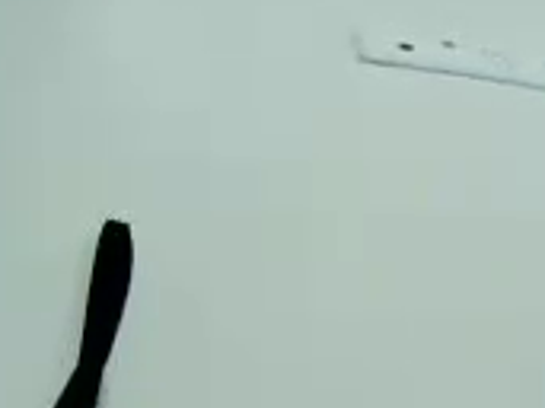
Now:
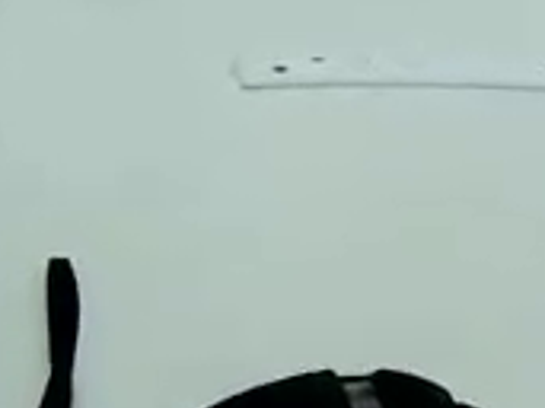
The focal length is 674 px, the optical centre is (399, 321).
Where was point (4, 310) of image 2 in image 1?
[52, 269]
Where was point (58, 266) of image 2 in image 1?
[115, 230]
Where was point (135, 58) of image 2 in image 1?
[246, 15]
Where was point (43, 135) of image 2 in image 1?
[130, 80]
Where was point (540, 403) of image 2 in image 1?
out of view
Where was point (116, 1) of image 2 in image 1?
out of view
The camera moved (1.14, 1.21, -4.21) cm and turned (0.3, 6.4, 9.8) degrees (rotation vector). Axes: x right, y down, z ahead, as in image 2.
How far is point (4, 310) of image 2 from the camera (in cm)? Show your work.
Match in image 1: (52, 269)
Lens distortion: too large to triangulate
Depth by eye ~ 24.8 cm
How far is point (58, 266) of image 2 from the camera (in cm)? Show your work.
Match in image 1: (115, 230)
Lens distortion: too large to triangulate
Depth by eye ~ 26.1 cm
